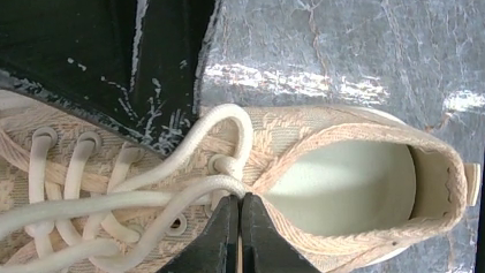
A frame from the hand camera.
(1) hmm, the shoe... left of my hand or right?
A. left
B. right
Solution: B
